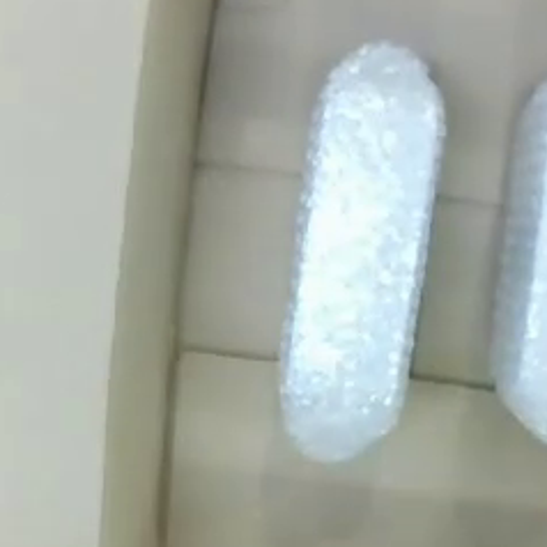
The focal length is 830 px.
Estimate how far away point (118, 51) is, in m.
0.304
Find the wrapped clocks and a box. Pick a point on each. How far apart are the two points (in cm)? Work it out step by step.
Wrapped clocks: at (361, 249), depth ≈ 33.5 cm
Box: at (5, 270), depth ≈ 32.0 cm
Gap across the image ≈ 14.4 cm
Depth gap = 33.5 − 32.0 = 1.5 cm
Distance = √(gap across the image² + depth gap²) = √(14.4² + 1.5²) = 14.5 cm
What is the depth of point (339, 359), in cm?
34.4
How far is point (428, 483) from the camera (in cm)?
43.0
